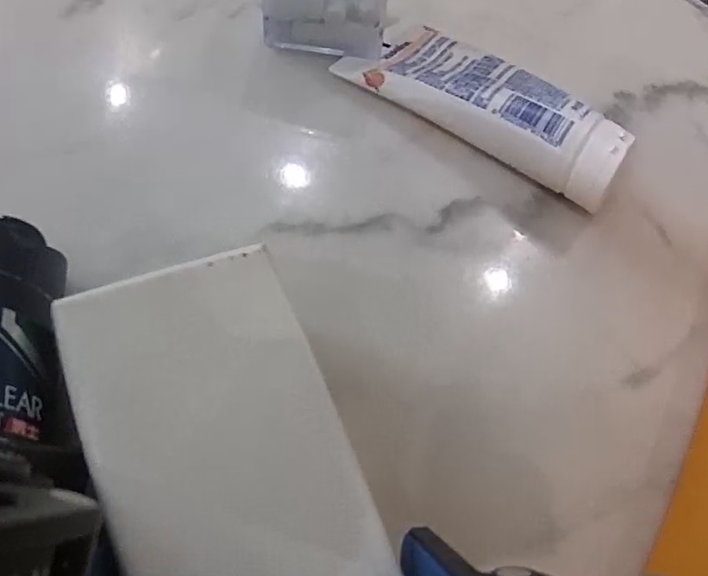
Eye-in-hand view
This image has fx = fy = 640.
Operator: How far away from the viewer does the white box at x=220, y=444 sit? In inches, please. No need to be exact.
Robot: 5
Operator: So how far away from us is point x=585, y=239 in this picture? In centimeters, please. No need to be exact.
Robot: 23
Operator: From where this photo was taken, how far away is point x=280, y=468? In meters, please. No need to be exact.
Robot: 0.12
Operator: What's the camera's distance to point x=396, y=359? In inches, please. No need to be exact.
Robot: 8
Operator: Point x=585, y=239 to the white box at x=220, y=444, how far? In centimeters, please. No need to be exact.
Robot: 17
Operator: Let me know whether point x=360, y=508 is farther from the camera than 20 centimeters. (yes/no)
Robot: no
